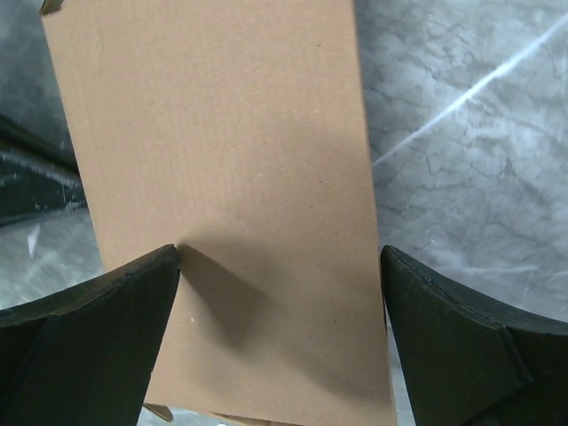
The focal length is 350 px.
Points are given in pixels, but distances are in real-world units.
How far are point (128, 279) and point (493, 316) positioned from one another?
97 mm

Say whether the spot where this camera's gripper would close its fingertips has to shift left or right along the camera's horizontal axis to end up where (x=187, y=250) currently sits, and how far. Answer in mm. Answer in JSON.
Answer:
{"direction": "left", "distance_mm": 39}

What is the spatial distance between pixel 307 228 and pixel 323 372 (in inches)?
2.42

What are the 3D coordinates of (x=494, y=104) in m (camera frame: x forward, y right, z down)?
(0.152, 0.090, -0.047)

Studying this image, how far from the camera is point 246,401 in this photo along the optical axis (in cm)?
15.9

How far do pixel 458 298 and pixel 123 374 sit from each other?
3.78 inches

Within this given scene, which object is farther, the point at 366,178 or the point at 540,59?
the point at 540,59

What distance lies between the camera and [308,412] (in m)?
0.150

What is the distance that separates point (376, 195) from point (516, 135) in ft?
0.216

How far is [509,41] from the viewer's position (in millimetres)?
145

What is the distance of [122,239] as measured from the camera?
0.159 m

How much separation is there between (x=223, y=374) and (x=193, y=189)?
0.086m

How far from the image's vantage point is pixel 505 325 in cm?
6.8

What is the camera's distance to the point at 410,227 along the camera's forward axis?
0.563 ft

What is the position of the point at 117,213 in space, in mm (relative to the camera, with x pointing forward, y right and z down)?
(157, -78, 1)

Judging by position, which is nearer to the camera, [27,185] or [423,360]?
[423,360]

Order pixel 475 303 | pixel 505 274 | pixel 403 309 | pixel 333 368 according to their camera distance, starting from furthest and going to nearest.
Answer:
pixel 505 274 → pixel 333 368 → pixel 403 309 → pixel 475 303

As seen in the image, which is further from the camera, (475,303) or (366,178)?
(366,178)

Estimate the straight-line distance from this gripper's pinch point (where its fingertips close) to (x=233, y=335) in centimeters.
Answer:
4.1

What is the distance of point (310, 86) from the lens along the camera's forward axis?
12.0 cm

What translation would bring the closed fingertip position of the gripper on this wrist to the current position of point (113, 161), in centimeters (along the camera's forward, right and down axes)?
(0.2, -7.2, -4.0)

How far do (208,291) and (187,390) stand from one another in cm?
5.6

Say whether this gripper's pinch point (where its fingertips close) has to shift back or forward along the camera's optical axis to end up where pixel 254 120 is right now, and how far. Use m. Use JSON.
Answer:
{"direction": "back", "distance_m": 0.021}

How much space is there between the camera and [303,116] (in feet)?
0.404

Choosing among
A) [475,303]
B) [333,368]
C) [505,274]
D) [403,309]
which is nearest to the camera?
[475,303]

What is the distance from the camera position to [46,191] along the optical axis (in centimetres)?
17.4

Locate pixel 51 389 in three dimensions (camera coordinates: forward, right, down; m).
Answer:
(0.072, -0.050, 0.037)
